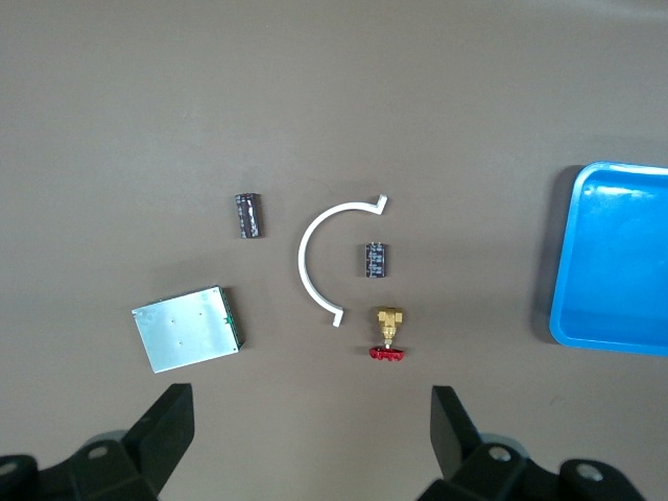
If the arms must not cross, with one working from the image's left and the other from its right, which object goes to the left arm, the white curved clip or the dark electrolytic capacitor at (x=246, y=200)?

the dark electrolytic capacitor

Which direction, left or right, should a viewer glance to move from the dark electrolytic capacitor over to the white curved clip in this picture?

right

